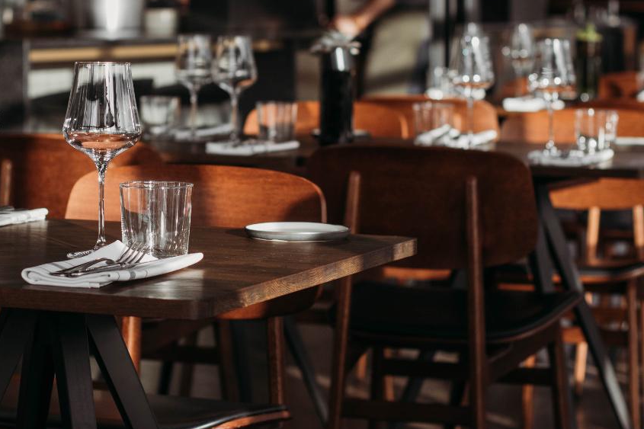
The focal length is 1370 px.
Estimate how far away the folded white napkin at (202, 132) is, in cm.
385.4
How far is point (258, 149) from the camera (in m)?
3.42
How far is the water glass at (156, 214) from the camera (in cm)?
179.1
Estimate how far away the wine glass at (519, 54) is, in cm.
475.0
